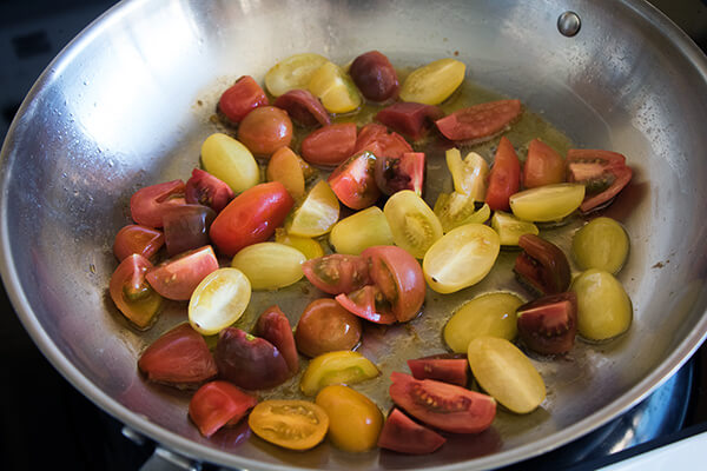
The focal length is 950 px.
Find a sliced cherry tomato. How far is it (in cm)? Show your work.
Position in the image: (443, 404)
Edges: (390, 387), (493, 419)
Size in pixels = √((493 − 390)² + (419 − 387)²) = 108 px
Real size ≈ 4.0 cm
Distance from the camera = focal length × real size / size in pixels = 950 × 4.0 / 108 = 35.2 cm
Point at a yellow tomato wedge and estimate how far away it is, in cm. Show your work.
Position in the image: (461, 258)
Edges: (427, 282), (496, 233)
Size in pixels = √((496 − 427)² + (282 − 233)²) = 85 px
Real size ≈ 3.6 cm
Distance from the camera = focal length × real size / size in pixels = 950 × 3.6 / 85 = 40.2 cm
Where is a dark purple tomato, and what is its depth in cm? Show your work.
Position in the image: (249, 360)
Edges: (217, 343), (285, 379)
Size in pixels = √((285 − 217)² + (379 − 343)²) = 77 px
Real size ≈ 3.0 cm
Distance from the camera = focal length × real size / size in pixels = 950 × 3.0 / 77 = 37.0 cm
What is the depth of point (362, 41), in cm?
51.7
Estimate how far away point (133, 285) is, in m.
0.400
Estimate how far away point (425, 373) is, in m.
0.368
